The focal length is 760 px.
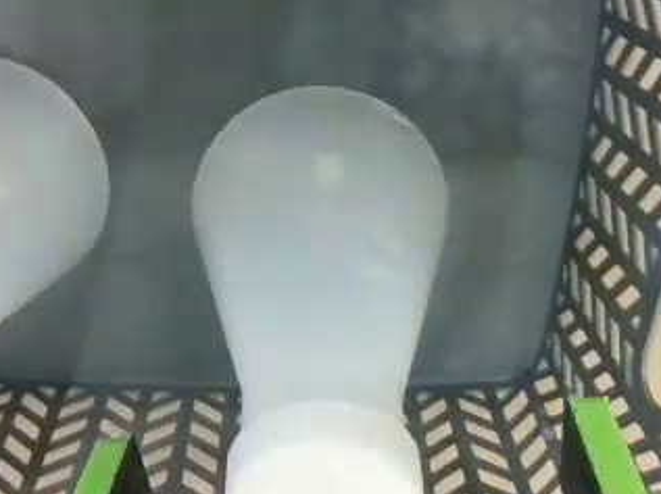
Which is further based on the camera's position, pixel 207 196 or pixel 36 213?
pixel 207 196

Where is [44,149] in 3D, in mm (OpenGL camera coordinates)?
(-84, 29, -211)

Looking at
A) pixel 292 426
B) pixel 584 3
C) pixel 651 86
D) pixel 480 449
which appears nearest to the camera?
pixel 292 426

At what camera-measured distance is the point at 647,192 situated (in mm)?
210

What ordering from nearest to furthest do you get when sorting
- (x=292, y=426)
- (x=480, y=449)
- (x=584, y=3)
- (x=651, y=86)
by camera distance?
(x=292, y=426)
(x=651, y=86)
(x=584, y=3)
(x=480, y=449)

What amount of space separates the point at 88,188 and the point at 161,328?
7.1cm

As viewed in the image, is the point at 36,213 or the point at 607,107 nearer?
the point at 36,213

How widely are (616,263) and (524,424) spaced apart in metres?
0.084

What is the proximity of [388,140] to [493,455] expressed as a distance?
0.411 ft

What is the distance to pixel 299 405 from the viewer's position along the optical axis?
0.141 metres

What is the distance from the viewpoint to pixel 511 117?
248mm

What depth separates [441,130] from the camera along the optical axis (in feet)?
0.814

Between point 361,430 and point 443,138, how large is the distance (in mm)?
137

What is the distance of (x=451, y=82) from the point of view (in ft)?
0.790

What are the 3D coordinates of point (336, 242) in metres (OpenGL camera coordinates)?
(0.002, 0.001, -0.186)

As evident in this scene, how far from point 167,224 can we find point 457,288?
0.108m

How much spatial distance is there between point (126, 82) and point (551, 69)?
0.140m

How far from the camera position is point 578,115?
24.9cm

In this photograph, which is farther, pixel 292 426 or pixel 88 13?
pixel 88 13

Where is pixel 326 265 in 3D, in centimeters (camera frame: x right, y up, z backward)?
(-0.1, -0.4, -17.9)

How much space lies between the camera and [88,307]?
276 mm

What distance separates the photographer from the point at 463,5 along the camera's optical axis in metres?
0.229

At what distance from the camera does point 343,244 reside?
18.6 cm
